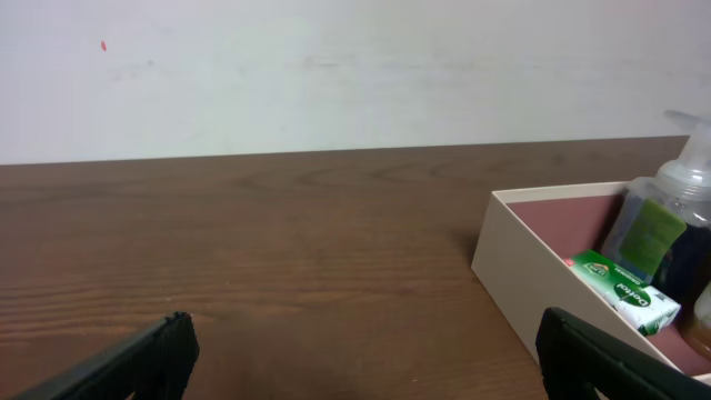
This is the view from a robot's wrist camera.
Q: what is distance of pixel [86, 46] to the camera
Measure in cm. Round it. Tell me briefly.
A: Pixel [86, 46] appears at a camera distance of 46 cm.
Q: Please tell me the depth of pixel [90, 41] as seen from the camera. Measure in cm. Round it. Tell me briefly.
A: Pixel [90, 41] sits 46 cm from the camera.
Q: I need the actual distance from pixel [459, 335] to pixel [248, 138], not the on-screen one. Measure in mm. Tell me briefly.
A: The 3D distance between pixel [459, 335] and pixel [248, 138] comes to 421 mm.
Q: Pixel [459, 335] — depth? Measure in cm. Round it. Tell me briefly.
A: The camera sees pixel [459, 335] at a depth of 30 cm.
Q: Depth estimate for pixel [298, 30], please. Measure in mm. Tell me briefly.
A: The distance between the lens and pixel [298, 30] is 497 mm.
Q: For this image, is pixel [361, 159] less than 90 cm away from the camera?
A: Yes.
